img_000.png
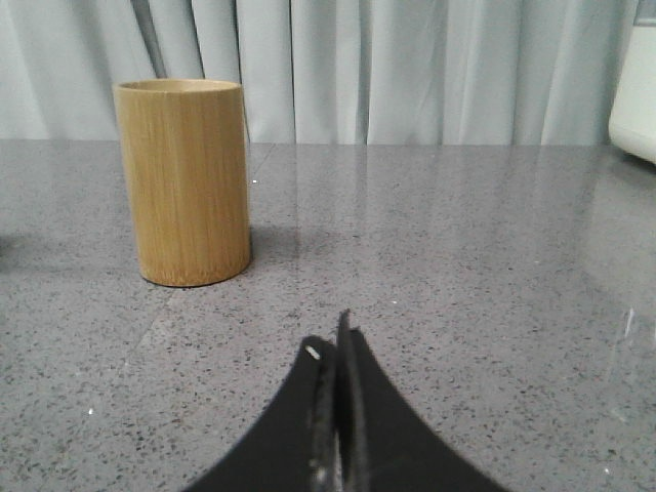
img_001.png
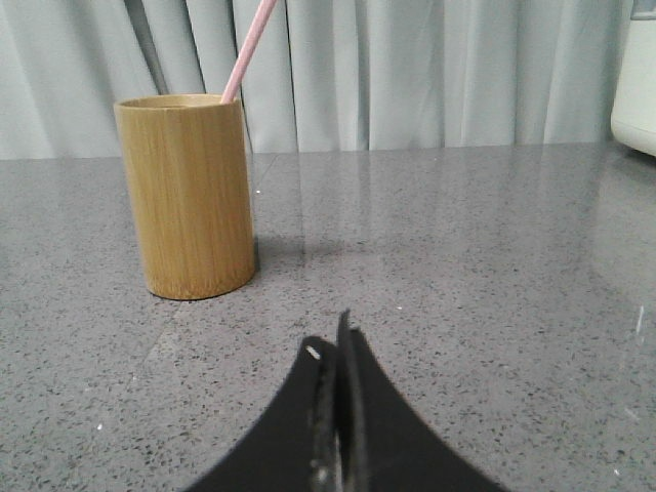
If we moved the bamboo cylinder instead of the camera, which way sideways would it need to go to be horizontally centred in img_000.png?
right

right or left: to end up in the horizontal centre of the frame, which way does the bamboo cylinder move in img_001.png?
right

